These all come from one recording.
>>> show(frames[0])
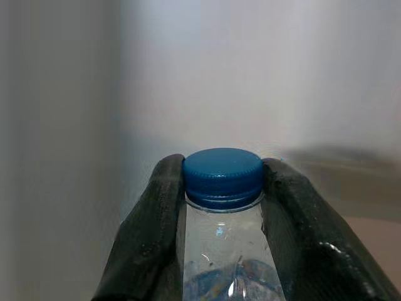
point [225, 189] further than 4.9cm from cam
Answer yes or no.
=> Yes
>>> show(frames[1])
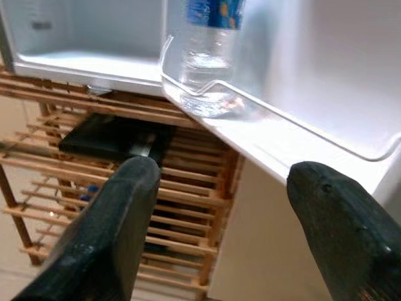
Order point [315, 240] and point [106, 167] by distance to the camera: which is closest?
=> Point [315, 240]
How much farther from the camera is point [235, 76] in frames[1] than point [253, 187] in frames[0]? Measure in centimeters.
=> 21.2cm
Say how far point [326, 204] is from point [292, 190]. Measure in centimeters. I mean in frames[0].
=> 0.9cm
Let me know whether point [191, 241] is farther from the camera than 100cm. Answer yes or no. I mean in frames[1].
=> No
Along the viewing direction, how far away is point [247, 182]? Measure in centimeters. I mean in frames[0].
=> 8.2cm
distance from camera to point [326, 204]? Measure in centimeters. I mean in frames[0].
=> 6.7cm
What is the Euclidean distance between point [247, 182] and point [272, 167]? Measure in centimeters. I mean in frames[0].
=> 1.0cm
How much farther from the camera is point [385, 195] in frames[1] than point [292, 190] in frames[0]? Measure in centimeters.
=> 9.7cm
